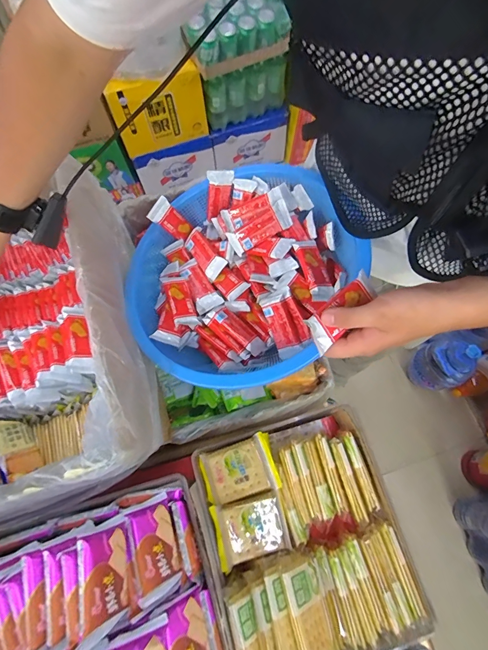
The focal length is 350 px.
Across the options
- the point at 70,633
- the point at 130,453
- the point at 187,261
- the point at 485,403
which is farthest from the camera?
the point at 485,403

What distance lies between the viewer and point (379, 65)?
0.225 meters

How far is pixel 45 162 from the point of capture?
39.9cm

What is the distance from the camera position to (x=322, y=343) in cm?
36.0

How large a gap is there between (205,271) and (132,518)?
1.127ft

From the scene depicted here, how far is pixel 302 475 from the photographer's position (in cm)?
49.3

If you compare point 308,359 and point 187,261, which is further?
point 187,261

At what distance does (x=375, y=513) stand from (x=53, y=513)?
0.410 metres

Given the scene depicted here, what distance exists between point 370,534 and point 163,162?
1450 mm

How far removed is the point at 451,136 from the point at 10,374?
532 mm

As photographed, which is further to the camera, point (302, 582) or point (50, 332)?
point (50, 332)

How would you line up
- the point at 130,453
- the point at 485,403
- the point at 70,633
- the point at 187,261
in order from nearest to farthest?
the point at 70,633
the point at 130,453
the point at 187,261
the point at 485,403

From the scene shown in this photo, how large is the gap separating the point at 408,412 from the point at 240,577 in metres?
1.172

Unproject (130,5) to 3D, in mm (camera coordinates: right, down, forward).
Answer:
(-81, -229, 251)

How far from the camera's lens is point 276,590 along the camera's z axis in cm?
41.9

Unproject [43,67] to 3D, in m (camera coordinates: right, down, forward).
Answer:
(-0.183, -0.234, 0.319)

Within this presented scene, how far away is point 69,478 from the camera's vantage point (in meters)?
0.375

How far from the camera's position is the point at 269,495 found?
0.480m

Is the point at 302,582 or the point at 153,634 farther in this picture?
the point at 302,582

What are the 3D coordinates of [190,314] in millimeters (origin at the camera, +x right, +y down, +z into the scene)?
(-77, -16, 506)

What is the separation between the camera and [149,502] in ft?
1.324

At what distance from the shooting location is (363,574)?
0.453 meters

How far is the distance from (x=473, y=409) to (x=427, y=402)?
15.7cm
